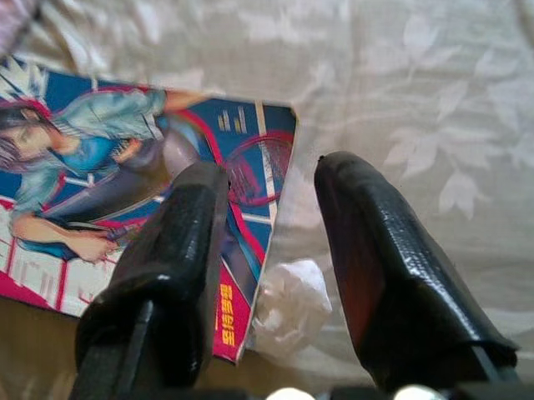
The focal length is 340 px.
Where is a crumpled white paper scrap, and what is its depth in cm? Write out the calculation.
Location: (289, 307)
Edge pixels: (256, 302), (328, 319)
Size in the image = √((328 - 256)² + (319 - 302)²) = 74 px
True size ≈ 3.6 cm
Distance = focal length × true size / size in the image = 340 × 3.6 / 74 = 16.5 cm
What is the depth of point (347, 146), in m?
0.213
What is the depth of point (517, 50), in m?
0.247
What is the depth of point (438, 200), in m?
0.200
